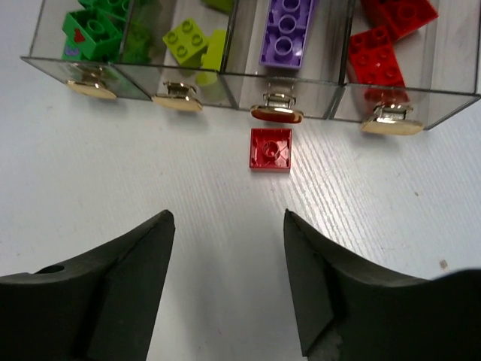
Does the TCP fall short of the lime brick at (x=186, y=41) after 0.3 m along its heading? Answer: no
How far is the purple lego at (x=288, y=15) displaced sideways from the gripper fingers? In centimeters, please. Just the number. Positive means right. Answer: +4.0
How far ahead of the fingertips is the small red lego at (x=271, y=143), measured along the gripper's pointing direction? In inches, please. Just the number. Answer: 3.6
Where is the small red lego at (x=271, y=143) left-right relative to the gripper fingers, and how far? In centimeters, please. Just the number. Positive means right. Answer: +3.0
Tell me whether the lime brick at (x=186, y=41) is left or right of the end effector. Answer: left
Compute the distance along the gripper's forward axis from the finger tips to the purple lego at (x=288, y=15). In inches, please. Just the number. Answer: 5.9
